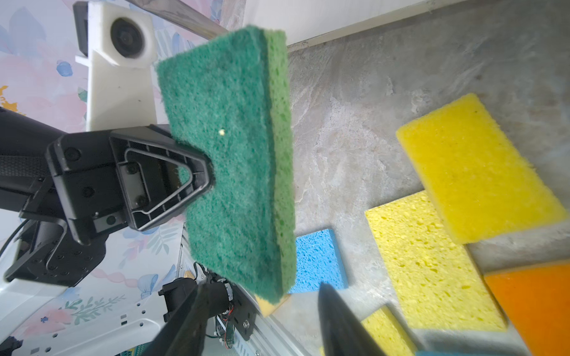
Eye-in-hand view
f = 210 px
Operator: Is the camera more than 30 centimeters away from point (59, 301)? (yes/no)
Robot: Yes
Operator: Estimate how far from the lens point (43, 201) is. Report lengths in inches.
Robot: Somewhere near 6.6 inches.
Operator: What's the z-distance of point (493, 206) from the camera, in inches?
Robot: It's about 7.7 inches away.
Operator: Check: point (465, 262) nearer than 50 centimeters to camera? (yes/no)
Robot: Yes
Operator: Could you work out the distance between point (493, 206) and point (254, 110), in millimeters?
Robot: They're about 220 millimeters apart.
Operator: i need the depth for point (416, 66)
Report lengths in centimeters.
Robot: Around 26.3 centimeters.
